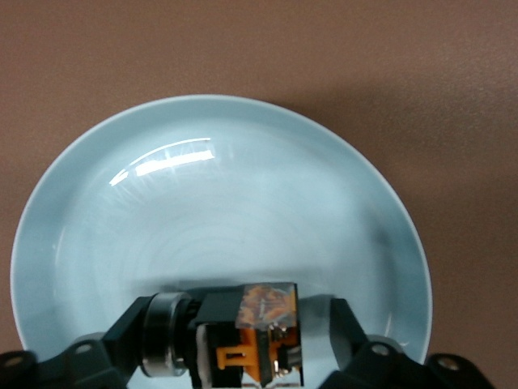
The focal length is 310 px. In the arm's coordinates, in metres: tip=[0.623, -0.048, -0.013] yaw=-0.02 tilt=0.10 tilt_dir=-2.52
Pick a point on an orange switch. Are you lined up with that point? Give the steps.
Orange switch: pixel (252, 337)
Where the gripper would land: (241, 316)
Gap right in the image: about 0.010 m
Gap up in the image: about 0.016 m, ignoring height (the point only appears below the landing spot because of the viewpoint)
Image right, in the arm's axes = (cos(yaw), sin(yaw)) = (cos(-0.02), sin(-0.02)) = (1.000, -0.020)
Image up, in the arm's axes = (-sin(yaw), cos(yaw)) = (0.020, 1.000)
Move = gap right * image right + gap up * image up = 0.010 * (1.000, -0.020) + 0.016 * (0.020, 1.000) = (0.010, 0.016) m
Goal = tip + move = (0.623, -0.048) + (0.010, 0.016) = (0.633, -0.032) m
Length of the move = sqrt(0.010^2 + 0.016^2) = 0.019 m
Lined up (within 0.02 m)? 0.019 < 0.02, so yes
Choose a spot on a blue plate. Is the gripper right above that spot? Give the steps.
Blue plate: pixel (97, 203)
Where the gripper would land: (241, 316)
Gap right in the image: about -0.064 m
Gap up in the image: about 0.064 m
Image right, in the arm's axes = (cos(yaw), sin(yaw)) = (cos(-0.02), sin(-0.02)) = (1.000, -0.020)
Image up, in the arm's axes = (-sin(yaw), cos(yaw)) = (0.020, 1.000)
Move = gap right * image right + gap up * image up = -0.064 * (1.000, -0.020) + 0.064 * (0.020, 1.000) = (-0.063, 0.065) m
Goal = tip + move = (0.623, -0.048) + (-0.063, 0.065) = (0.560, 0.017) m
Length of the move = sqrt((-0.063)^2 + 0.065^2) = 0.091 m
Lined up (within 0.02 m)? 0.091 >= 0.02, so no
